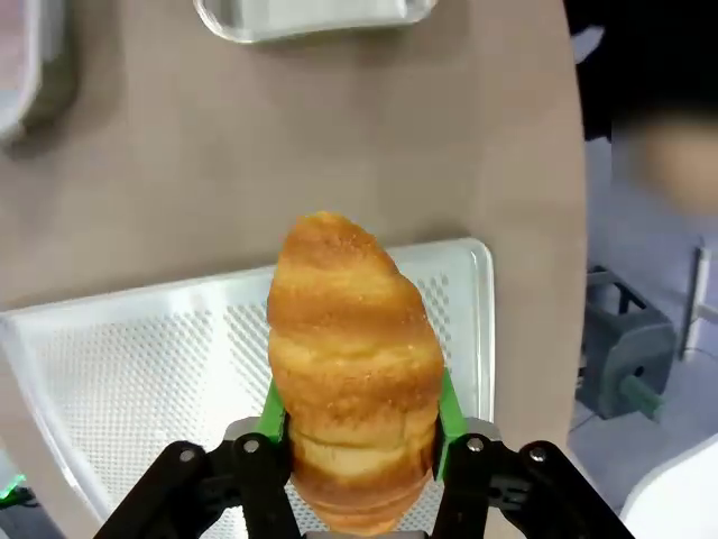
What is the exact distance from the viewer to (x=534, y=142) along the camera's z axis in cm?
24.7

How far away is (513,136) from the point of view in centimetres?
24.6

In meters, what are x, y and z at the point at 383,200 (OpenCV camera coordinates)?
(0.015, -0.049, 0.254)

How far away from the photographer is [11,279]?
25.2 centimetres

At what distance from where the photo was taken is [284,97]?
0.232 meters

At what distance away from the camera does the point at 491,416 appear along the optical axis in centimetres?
29.9

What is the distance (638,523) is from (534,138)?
1.758 ft

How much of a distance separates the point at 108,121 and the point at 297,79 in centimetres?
13.5

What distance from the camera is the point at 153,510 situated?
7.1cm

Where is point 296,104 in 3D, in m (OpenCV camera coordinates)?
(-0.039, -0.106, 0.234)

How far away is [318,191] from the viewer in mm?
250

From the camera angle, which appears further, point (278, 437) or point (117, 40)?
point (117, 40)

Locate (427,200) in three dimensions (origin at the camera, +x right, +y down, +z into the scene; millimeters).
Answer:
(44, -49, 256)

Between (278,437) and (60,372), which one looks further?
(60,372)

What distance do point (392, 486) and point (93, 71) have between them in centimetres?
30.2

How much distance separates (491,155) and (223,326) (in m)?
0.216

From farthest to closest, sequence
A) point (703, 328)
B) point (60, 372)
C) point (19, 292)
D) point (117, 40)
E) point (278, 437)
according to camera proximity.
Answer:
point (703, 328)
point (60, 372)
point (19, 292)
point (117, 40)
point (278, 437)

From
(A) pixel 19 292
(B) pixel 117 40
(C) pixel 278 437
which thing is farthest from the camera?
(A) pixel 19 292

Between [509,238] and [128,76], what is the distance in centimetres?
28.4

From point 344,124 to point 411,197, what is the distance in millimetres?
62

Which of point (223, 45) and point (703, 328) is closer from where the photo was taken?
point (223, 45)

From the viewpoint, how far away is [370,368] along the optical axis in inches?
4.08

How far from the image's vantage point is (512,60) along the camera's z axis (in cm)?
23.0
